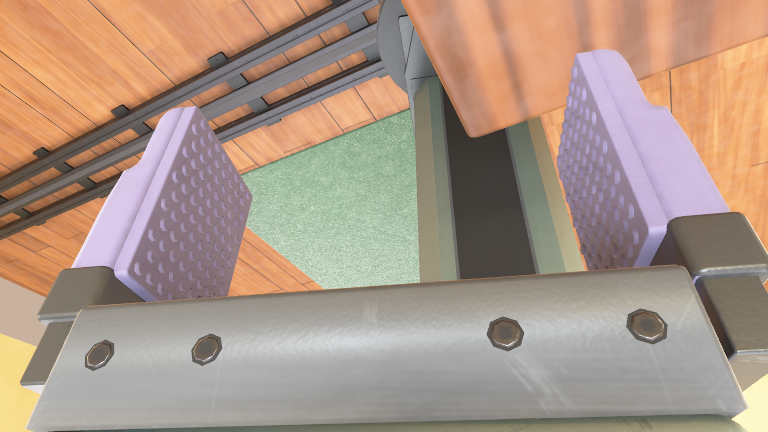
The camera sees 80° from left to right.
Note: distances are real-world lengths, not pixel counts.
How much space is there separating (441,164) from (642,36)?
557 millimetres

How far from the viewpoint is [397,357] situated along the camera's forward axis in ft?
0.205

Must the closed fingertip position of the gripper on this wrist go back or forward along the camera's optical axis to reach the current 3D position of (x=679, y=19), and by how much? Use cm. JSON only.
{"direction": "forward", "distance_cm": 29.0}

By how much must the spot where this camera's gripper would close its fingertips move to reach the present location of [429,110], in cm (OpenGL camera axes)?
(10.7, 22.7, -96.1)

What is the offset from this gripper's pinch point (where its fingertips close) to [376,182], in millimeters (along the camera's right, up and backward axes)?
(-31, 112, -1716)

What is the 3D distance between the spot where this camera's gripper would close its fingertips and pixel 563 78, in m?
0.405

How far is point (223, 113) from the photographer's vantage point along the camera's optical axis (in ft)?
5.133

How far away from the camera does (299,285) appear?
8.325 feet

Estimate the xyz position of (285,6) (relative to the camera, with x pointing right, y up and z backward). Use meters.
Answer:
(-0.277, 0.588, -1.293)

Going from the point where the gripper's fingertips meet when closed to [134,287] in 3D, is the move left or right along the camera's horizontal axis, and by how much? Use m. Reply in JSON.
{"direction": "left", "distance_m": 0.052}

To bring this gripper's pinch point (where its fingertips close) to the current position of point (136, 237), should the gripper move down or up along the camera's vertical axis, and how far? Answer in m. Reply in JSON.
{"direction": "down", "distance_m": 0.027}

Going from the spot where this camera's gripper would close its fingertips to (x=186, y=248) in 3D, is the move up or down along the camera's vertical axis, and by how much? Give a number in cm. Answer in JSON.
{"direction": "down", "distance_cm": 3.0}

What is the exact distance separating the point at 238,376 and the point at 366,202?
1.883 m

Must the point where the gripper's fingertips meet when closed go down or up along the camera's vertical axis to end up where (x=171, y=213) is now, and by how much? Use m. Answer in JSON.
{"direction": "down", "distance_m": 0.022}

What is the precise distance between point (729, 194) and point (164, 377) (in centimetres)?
231.8

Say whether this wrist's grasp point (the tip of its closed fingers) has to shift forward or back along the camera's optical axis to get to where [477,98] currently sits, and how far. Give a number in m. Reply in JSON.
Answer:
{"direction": "forward", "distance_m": 0.364}

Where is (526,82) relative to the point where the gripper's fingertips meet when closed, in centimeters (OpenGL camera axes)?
(14.6, 11.6, -34.7)

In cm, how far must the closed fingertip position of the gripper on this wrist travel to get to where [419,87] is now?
110.6

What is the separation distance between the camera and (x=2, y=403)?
3.040 metres

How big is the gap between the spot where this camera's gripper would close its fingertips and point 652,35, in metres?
0.420
